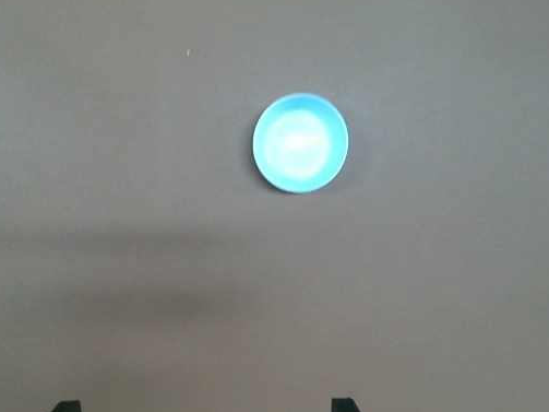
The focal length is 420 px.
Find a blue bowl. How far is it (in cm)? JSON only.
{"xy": [301, 134], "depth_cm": 56.4}
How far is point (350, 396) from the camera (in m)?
0.636
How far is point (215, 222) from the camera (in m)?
0.594
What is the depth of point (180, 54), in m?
0.554
